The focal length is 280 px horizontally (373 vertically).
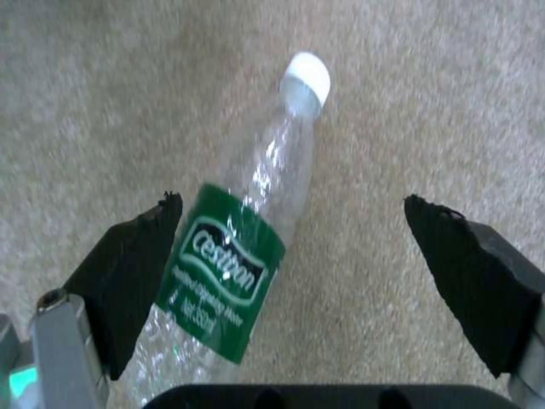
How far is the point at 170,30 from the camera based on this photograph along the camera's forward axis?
0.732ft

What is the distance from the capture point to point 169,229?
110mm

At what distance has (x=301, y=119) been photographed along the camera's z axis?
187 mm

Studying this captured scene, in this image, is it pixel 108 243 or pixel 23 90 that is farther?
pixel 23 90

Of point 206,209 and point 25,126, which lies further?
point 25,126

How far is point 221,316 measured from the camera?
0.462ft

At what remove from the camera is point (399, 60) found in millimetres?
241

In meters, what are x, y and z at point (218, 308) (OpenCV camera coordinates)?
(-0.027, 0.040, 0.140)

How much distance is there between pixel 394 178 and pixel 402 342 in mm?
95

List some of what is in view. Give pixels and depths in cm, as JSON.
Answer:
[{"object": "bottle", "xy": [239, 249], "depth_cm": 14.5}]

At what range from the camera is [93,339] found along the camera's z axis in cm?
6.9

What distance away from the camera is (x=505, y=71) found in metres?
0.25

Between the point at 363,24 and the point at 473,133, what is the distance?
119 mm

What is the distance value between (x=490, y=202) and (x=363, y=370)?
5.92 inches

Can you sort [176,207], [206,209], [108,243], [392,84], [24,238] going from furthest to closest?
[392,84] > [24,238] > [206,209] > [176,207] > [108,243]

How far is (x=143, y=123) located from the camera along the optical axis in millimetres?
210

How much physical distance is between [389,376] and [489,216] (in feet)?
0.43

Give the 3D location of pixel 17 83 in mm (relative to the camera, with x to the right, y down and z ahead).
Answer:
(-187, -66, 205)
